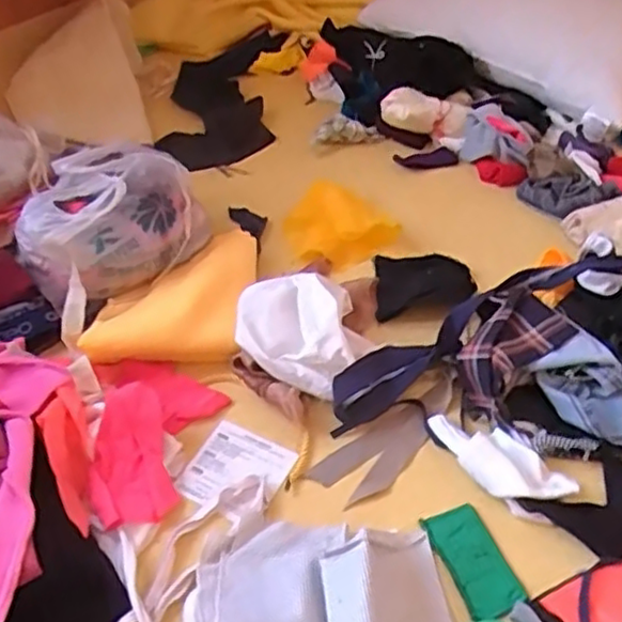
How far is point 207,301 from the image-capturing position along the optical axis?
2.717 ft

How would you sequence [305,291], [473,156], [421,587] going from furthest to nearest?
[473,156] → [305,291] → [421,587]

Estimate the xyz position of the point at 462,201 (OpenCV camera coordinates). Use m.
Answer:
(0.228, -0.165, 1.068)

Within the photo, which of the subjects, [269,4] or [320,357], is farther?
[269,4]

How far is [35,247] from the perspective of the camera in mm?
852

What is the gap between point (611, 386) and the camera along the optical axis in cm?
70.9

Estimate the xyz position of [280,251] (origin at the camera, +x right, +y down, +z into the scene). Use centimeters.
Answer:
(-4.1, -8.0, 96.5)

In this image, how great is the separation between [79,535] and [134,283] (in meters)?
0.340

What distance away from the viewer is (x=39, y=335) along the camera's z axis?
84.0 centimetres

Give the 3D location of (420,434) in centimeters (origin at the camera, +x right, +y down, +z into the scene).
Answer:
(11.4, 12.8, 73.8)

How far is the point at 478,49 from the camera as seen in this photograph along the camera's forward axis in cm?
119.9

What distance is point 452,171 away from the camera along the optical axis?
110.5 centimetres

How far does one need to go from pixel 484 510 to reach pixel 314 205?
1.537 ft

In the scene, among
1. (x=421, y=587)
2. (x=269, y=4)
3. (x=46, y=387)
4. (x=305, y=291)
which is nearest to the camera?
(x=421, y=587)

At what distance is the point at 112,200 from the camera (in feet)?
2.686

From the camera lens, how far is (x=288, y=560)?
0.635 m

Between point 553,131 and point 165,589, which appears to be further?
point 553,131

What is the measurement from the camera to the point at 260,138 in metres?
1.227

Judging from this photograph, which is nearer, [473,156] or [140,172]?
[140,172]

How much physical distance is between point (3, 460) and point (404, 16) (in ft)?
3.181

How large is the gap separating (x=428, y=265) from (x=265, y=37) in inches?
29.36

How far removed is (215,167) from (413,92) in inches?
13.44

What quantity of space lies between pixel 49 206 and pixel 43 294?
0.117m
